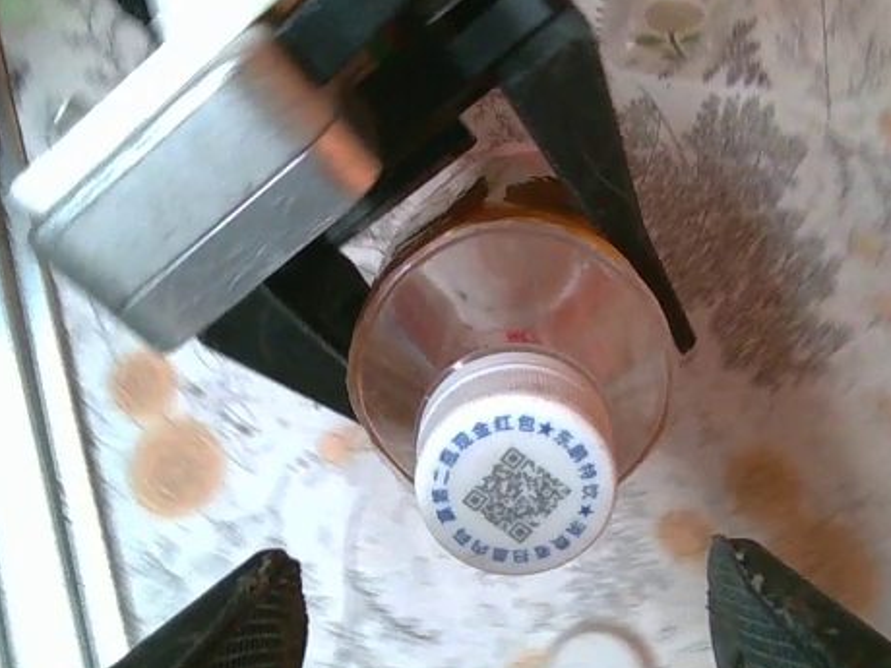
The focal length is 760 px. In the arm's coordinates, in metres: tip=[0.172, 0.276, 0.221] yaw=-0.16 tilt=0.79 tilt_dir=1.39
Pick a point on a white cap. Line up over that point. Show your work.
White cap: pixel (516, 486)
Spot straight below the gripper: (504, 580)
Error right in the image ~ 0.002 m
Error up in the image ~ 0.013 m
Image right, in the arm's axes = (cos(yaw), sin(yaw)) = (cos(-0.16), sin(-0.16)) = (0.987, -0.159)
Image up, in the arm's axes = (-sin(yaw), cos(yaw)) = (0.159, 0.987)
Move = error right * image right + error up * image up = 0.002 * (0.987, -0.159) + 0.013 * (0.159, 0.987) = (0.004, 0.013) m
Goal = tip + move = (0.172, 0.276) + (0.004, 0.013) = (0.176, 0.289) m
Distance to move = sqrt(0.004**2 + 0.013**2) = 0.014 m
Lined up before the move (within 0.02 m)? 0.014 < 0.02, so yes
